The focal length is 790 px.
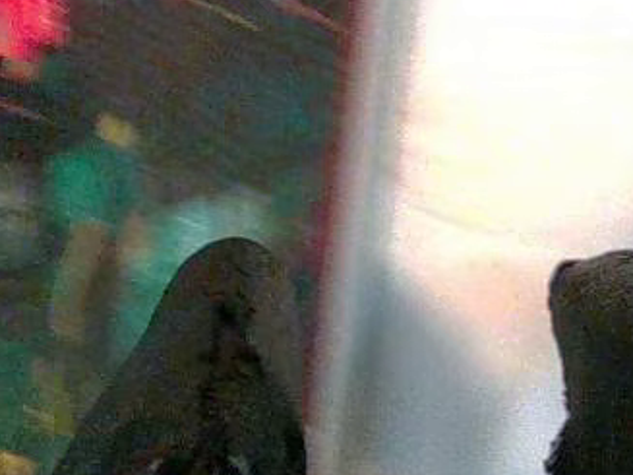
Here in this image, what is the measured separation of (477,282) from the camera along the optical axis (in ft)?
0.439

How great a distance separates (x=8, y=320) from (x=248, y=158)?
7.2 centimetres

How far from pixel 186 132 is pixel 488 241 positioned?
6.4cm

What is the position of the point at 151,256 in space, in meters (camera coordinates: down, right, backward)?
(0.004, -0.033, -0.160)

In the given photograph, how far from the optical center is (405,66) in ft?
0.476

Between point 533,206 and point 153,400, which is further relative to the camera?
point 533,206

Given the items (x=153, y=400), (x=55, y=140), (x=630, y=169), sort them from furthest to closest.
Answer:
(x=55, y=140) > (x=630, y=169) > (x=153, y=400)

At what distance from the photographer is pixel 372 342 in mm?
141

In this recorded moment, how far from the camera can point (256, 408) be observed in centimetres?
7.2

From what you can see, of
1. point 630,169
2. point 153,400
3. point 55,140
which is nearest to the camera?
point 153,400

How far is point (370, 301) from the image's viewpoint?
142mm

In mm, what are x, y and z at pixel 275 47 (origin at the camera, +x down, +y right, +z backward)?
(-36, -8, -149)

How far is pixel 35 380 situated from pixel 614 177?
12.6 centimetres

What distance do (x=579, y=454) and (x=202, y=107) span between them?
9.9cm

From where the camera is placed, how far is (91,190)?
0.171 metres

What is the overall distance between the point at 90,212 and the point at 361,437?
76mm

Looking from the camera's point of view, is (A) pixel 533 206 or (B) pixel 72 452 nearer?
(B) pixel 72 452

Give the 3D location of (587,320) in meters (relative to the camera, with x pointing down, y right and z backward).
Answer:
(0.009, 0.030, -0.087)

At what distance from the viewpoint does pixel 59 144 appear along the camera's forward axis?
0.583 ft

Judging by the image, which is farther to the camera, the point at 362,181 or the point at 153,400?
the point at 362,181

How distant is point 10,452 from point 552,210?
0.412ft

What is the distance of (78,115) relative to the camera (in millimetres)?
176

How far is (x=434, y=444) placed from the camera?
5.25 inches
